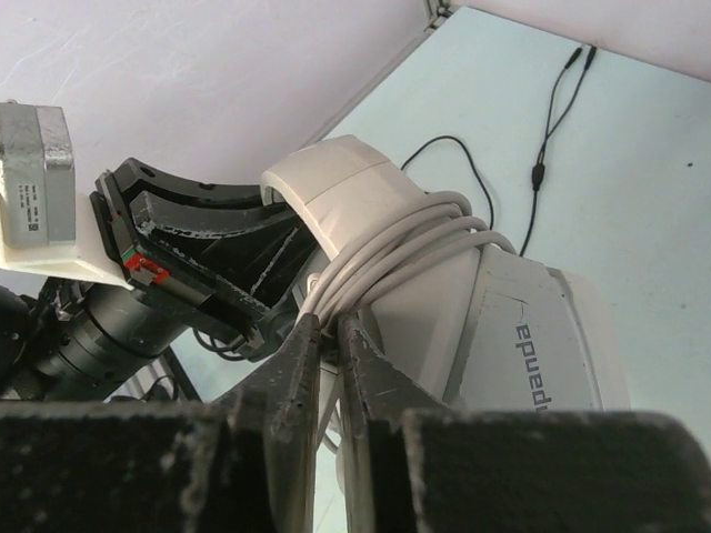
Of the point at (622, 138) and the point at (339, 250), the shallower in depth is the point at (339, 250).
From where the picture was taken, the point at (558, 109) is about 0.62 metres away.
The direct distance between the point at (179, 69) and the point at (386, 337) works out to 0.62 metres.
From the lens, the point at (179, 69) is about 0.64 metres away.
